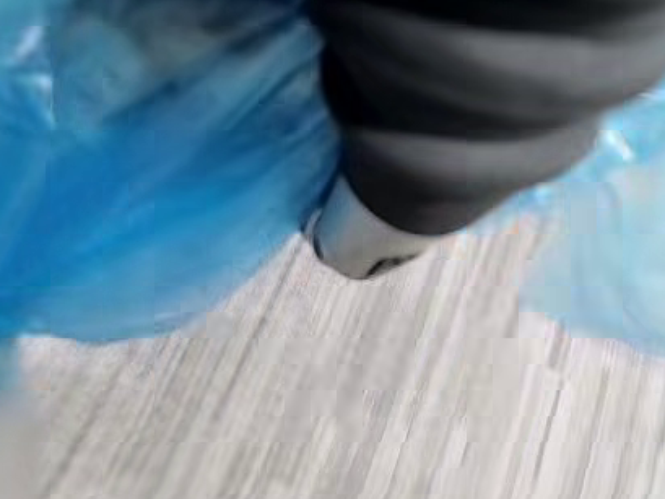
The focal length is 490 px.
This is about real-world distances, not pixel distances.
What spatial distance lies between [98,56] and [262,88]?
1.27 inches

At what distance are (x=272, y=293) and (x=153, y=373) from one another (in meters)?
0.186

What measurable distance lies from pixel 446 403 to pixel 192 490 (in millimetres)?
432

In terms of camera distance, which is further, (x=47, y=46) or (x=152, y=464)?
(x=152, y=464)

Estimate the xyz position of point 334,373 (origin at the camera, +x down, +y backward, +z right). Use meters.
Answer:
(0.177, -0.725, 0.001)

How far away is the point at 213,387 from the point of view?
617 mm

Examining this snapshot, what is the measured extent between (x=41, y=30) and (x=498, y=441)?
957 millimetres

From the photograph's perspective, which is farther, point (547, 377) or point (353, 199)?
point (547, 377)

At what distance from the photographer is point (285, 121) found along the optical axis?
0.272ft

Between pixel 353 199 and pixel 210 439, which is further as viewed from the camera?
pixel 210 439

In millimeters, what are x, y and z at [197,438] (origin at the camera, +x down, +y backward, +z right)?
(231, -601, -166)

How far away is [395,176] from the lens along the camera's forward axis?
0.223 ft

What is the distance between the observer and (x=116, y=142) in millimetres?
86

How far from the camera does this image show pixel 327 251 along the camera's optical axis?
0.089m

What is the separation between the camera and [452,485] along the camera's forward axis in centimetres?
83.9

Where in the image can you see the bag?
[64, 160]

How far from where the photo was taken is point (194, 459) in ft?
1.958

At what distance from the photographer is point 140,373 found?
565mm
